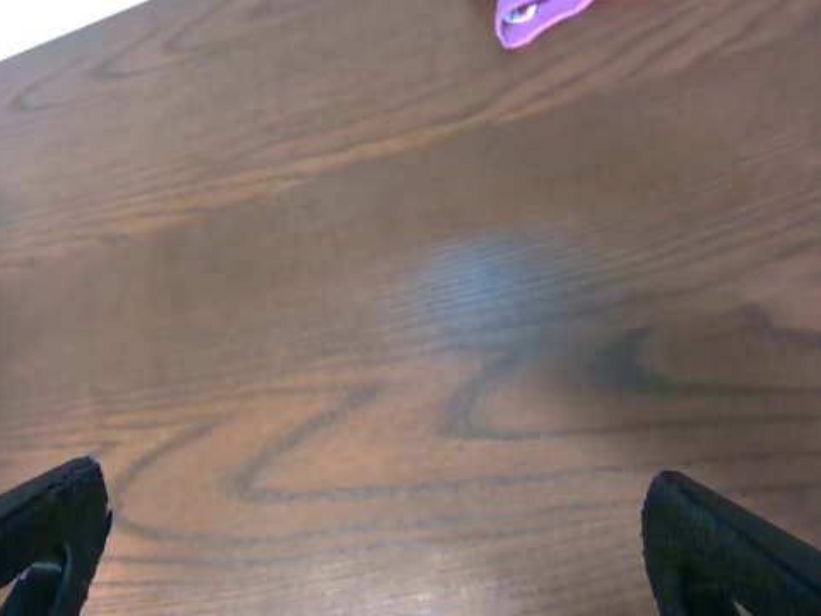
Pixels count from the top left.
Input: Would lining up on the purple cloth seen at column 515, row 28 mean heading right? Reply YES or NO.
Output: YES
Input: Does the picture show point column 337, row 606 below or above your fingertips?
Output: below
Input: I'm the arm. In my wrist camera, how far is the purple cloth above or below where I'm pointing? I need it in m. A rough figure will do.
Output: 0.09m up
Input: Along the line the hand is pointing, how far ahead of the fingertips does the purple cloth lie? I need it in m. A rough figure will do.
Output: 0.41m
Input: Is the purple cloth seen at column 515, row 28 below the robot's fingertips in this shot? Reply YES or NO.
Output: NO
